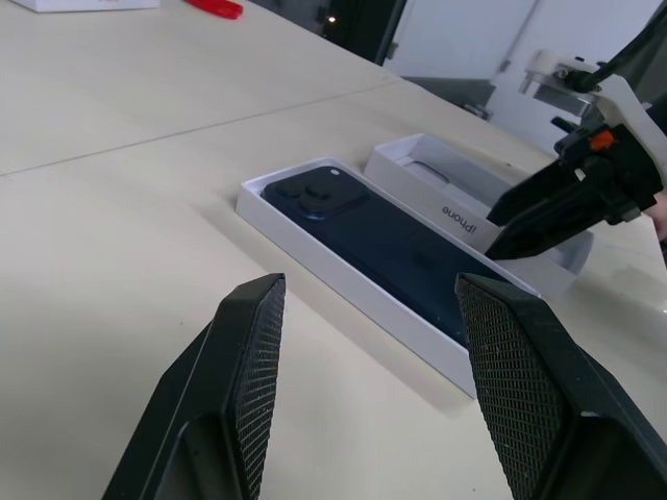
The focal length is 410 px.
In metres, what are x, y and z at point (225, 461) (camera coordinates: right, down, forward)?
(-0.016, 0.032, 0.061)

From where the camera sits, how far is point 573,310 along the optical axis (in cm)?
28.7

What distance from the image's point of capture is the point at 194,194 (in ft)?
0.827

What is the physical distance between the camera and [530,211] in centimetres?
24.9

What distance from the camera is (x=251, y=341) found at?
0.228 ft

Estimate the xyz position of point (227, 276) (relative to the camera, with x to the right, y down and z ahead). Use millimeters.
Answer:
(-54, 12, 210)

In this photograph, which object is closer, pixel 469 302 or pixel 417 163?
pixel 469 302

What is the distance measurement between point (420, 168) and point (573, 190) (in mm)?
170

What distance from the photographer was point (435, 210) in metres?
0.314

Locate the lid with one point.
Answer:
(438, 176)

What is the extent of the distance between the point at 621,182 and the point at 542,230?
47 mm

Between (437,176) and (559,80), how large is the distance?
6.49 inches

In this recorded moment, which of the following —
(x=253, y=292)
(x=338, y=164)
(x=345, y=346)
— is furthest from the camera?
(x=338, y=164)

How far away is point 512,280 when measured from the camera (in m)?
0.239

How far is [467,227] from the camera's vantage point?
29.9 centimetres

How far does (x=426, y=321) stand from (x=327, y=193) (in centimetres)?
9.8

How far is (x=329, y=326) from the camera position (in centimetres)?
20.4

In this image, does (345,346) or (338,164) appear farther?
(338,164)
